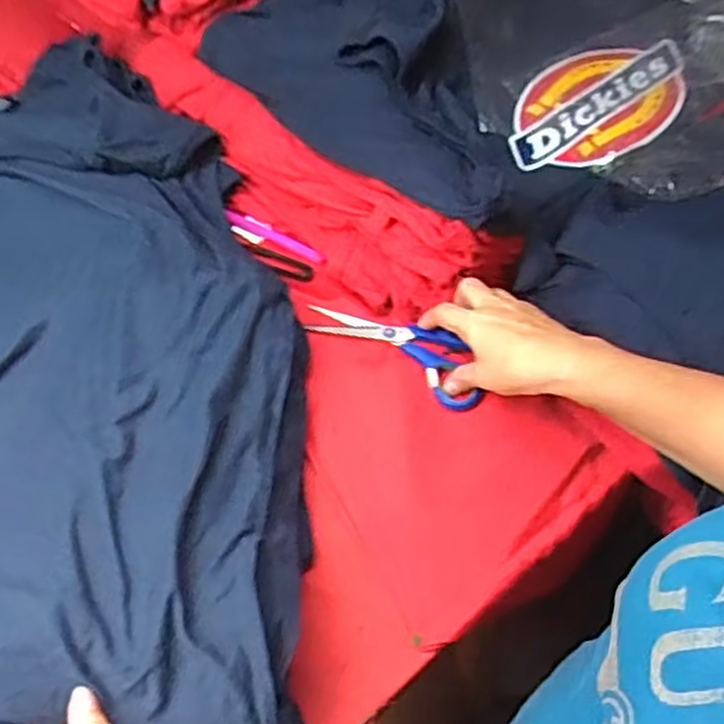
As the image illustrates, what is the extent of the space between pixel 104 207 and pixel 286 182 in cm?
17.6

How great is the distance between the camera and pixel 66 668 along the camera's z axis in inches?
16.80

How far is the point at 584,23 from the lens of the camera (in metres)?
0.828

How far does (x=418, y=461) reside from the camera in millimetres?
590

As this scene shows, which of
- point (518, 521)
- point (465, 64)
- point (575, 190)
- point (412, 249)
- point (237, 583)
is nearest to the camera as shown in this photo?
point (237, 583)

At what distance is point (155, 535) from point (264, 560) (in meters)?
0.073

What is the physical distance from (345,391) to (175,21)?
16.09 inches

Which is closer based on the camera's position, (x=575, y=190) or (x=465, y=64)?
(x=575, y=190)

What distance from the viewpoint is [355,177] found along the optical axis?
64.3 cm

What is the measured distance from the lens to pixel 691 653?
0.869 feet

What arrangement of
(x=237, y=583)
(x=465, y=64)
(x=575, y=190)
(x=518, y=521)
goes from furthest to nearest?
1. (x=465, y=64)
2. (x=575, y=190)
3. (x=518, y=521)
4. (x=237, y=583)

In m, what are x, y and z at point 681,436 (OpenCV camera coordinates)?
(0.214, 0.051, 0.492)

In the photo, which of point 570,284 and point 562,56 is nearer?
point 570,284

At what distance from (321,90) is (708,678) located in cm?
61.8

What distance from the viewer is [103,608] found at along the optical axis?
44.9cm

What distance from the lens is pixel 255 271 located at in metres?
0.627

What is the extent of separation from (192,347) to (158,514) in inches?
5.58

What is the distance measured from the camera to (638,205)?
26.55 inches

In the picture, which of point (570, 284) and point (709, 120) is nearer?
point (570, 284)

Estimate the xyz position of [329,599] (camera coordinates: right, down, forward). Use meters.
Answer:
(-0.024, 0.175, 0.530)

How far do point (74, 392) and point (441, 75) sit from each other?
1.447 feet

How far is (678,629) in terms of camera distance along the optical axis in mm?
277

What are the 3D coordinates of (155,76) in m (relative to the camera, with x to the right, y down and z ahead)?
(-0.213, -0.292, 0.796)
